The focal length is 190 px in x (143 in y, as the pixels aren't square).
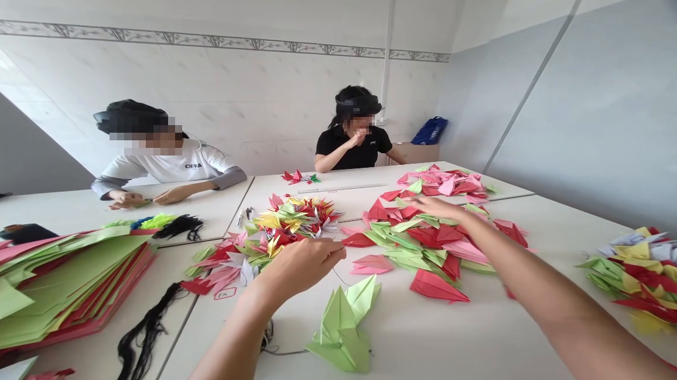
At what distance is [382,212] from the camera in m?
0.605

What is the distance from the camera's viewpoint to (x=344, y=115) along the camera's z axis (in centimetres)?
102.5

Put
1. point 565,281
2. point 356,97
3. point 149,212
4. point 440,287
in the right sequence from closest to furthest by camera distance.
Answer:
point 565,281 < point 440,287 < point 149,212 < point 356,97

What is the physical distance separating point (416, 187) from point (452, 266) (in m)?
0.482

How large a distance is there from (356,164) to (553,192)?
1.419m

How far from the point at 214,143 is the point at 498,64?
2.416 meters

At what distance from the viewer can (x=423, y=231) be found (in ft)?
1.596

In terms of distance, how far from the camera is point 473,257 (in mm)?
422

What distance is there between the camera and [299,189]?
2.945ft

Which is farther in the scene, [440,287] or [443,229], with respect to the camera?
[443,229]

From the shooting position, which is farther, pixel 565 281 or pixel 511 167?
pixel 511 167

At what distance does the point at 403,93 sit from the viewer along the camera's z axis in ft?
6.339

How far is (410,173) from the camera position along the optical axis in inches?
40.24

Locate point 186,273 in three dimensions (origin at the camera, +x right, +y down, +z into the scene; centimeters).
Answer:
(-35.4, 26.2, 45.6)

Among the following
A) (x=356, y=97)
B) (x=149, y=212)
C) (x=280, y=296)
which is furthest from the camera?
(x=356, y=97)

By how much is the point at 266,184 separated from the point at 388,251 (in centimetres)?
74.4

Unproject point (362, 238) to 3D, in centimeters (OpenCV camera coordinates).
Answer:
(7.0, 18.0, 50.6)

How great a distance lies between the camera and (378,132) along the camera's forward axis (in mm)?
1173

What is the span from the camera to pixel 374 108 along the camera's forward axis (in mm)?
915

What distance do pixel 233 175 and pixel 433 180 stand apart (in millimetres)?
980

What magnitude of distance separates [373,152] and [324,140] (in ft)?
1.059

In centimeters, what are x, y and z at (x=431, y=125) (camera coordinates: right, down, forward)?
(99.6, -91.1, 193.8)

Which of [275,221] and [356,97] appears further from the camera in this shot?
[356,97]
